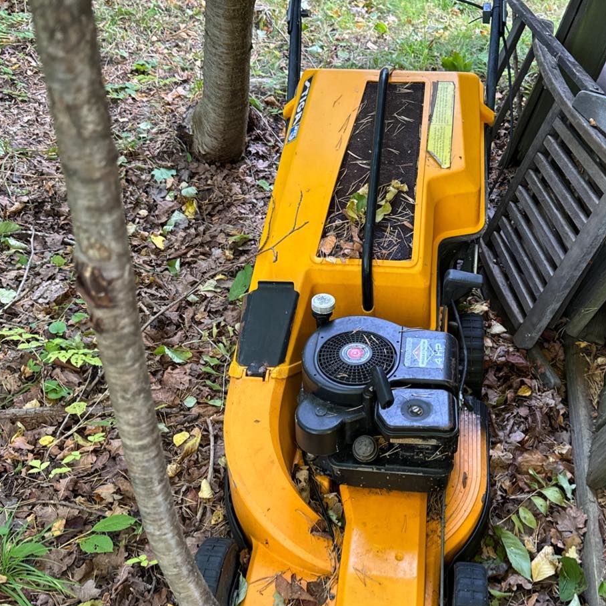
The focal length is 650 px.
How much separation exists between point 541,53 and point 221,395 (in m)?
2.21

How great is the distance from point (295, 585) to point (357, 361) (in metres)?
0.66

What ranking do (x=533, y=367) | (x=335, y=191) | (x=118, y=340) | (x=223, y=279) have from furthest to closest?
(x=223, y=279), (x=533, y=367), (x=335, y=191), (x=118, y=340)

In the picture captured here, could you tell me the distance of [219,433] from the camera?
2649 millimetres

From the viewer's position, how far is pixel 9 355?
2.85m

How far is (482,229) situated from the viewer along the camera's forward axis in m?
2.35

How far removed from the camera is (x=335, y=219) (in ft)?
7.18

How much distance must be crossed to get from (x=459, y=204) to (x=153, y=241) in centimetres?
173

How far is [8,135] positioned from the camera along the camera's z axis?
3.91m

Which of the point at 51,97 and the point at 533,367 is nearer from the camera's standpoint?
the point at 51,97

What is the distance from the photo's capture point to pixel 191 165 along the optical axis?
12.7 feet

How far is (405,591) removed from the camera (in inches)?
66.5

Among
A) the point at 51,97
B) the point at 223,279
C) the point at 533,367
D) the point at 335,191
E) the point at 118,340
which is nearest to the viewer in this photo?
the point at 51,97

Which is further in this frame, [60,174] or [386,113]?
[60,174]

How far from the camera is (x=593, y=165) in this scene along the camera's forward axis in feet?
8.14

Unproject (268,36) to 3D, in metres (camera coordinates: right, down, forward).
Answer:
(-0.26, -2.06, 5.09)

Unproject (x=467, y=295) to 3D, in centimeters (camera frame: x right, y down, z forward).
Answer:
(82, -4, 316)

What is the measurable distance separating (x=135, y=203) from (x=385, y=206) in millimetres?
1879

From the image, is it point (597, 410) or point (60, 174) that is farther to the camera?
point (60, 174)

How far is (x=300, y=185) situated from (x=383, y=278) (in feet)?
1.65

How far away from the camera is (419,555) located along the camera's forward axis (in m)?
1.75

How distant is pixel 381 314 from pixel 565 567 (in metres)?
1.07

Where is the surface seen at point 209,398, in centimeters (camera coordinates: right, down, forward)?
(-40, 41, 279)
